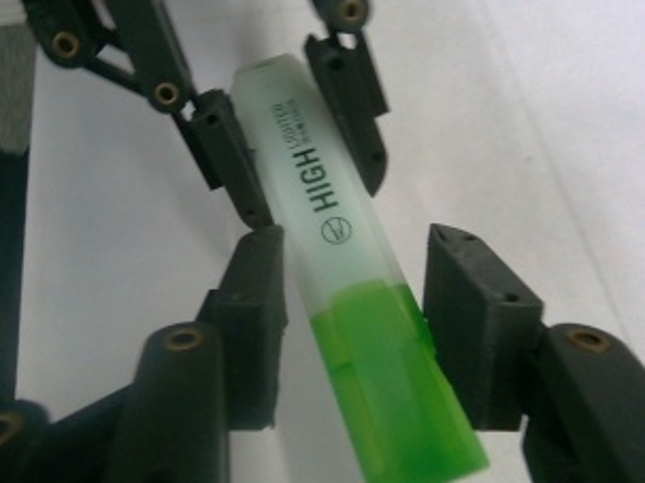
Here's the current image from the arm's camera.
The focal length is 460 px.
Which sits in front relative to the camera, the point at (616,375) or the point at (580,122)?
=> It's the point at (616,375).
Distance of the point at (326,379) from the lens?
=> Estimated at 150 mm.
Depth of the point at (388,281) from the viewer?
=> The point at (388,281) sits about 90 mm away.
please estimate depth for the point at (367,384)
=> Around 82 mm.
Not the pixel distance, the real one: how far is the point at (367,384) from the point at (616,375)?
=> 38 mm
I want to know how far the point at (492,356) is from the point at (388,281).
=> Best guess: 24 mm.
How far from the camera would you say the point at (360,343) is?
=> The depth is 85 mm.
